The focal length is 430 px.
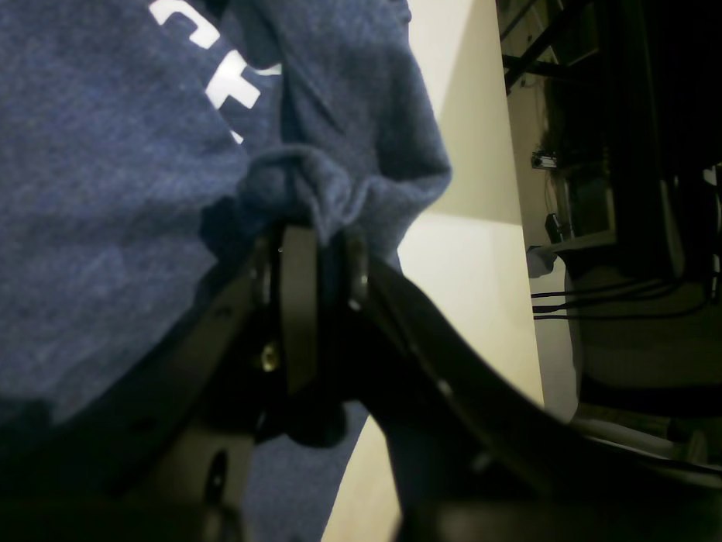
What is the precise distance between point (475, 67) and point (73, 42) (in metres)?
0.264

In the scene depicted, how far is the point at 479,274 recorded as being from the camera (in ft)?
0.951

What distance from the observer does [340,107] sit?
14.8 centimetres

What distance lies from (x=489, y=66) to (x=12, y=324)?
335 mm

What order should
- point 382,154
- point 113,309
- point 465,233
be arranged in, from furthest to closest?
point 465,233 → point 382,154 → point 113,309

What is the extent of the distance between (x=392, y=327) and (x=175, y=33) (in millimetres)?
112

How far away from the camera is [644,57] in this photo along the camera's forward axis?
36.5 centimetres

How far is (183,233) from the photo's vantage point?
12.4 cm

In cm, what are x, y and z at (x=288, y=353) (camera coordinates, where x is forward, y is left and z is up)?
(9.3, 1.6, -1.8)

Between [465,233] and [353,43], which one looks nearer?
[353,43]

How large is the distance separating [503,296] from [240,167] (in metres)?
0.239

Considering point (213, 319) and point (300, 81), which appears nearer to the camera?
point (213, 319)

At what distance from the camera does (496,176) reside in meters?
0.321

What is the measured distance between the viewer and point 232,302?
3.33 inches

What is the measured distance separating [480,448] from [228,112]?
123 millimetres

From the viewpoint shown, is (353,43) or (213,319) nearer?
(213,319)

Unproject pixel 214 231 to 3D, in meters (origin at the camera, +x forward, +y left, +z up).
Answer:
(0.129, 0.045, 0.012)

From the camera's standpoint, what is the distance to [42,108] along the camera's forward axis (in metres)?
0.104

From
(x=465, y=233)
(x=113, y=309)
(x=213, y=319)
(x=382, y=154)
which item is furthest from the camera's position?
(x=465, y=233)

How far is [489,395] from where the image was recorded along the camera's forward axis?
6.4 centimetres

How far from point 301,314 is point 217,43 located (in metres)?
0.099

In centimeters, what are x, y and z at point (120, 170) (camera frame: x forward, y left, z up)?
(11.3, 6.6, 2.7)

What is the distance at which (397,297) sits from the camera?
86mm
